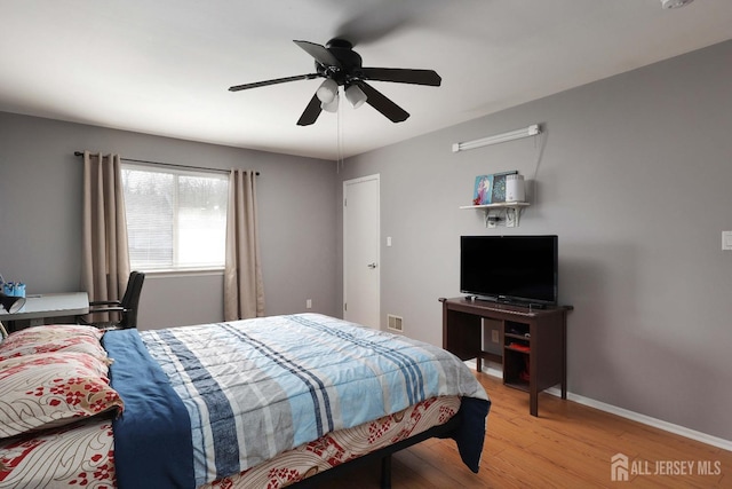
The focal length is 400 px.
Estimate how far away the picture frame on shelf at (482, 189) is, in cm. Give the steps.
Edge pixels: (485, 174), (482, 205)
Actual size ≈ 28.1 cm
Size in pixels = sqrt((485 - 482)^2 + (205 - 174)^2) = 31 px
Depth = focal length * actual size / size in pixels = 400 * 28.1 / 31 = 362.6 cm
